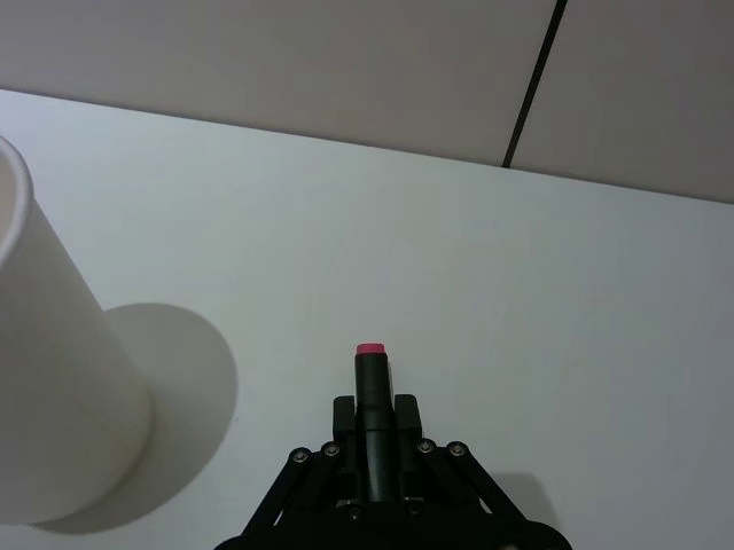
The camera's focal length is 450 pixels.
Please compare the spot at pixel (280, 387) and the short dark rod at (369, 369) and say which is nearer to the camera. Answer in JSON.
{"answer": "short dark rod at (369, 369)"}
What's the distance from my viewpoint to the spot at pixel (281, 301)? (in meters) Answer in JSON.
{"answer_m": 0.218}
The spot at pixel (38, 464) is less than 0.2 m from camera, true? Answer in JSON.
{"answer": true}
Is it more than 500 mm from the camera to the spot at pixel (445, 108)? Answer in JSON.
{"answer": false}
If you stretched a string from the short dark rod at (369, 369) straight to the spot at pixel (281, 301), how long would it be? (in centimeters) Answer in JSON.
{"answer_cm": 7.6}
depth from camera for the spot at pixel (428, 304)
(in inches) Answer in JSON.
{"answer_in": 8.6}
